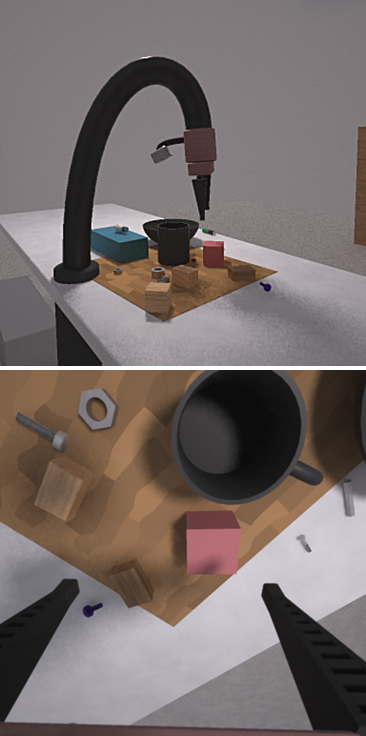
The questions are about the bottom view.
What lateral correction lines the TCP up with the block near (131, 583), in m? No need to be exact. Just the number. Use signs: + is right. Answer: -0.05
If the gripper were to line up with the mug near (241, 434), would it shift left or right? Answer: right
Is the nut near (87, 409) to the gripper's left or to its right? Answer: left
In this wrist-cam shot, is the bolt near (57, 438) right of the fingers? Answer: nope
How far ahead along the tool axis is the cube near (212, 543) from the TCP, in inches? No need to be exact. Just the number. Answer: 3
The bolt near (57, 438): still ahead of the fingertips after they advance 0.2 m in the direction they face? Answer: nope
